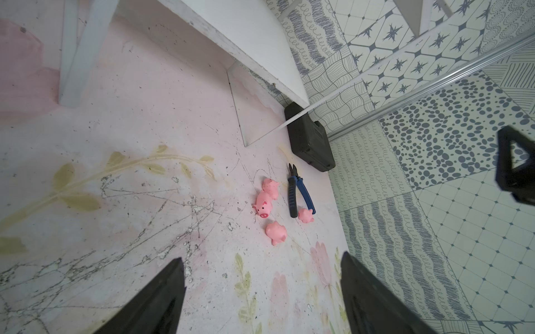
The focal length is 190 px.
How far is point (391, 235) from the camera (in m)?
0.693
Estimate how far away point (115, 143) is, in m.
0.221
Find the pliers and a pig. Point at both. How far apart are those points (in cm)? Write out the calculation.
Pliers: at (294, 180), depth ≈ 50.9 cm
Pig: at (275, 231), depth ≈ 35.7 cm
Difference across the image ≈ 9.8 cm
Depth difference = 50.9 - 35.7 = 15.2 cm
Total distance = √(difference across the image² + depth difference²) = √(9.8² + 15.2²) = 18.1 cm
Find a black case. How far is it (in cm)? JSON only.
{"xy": [309, 142], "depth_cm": 59.1}
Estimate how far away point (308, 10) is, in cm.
47.8
